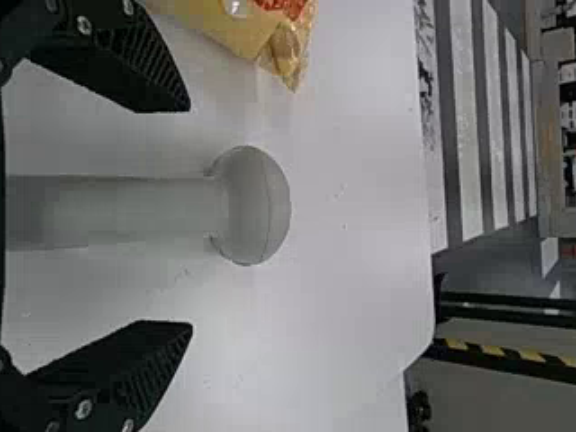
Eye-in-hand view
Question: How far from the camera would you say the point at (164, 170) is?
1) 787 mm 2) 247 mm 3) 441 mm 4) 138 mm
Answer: 2

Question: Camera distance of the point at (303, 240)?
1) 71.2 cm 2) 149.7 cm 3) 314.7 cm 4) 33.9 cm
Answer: 4

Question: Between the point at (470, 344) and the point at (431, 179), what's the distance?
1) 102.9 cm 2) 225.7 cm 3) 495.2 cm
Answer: 1

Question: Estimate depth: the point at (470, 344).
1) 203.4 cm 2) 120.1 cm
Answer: 1

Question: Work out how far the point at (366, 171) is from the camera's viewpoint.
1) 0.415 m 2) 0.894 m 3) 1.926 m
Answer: 1

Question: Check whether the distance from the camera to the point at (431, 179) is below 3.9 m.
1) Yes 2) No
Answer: 1

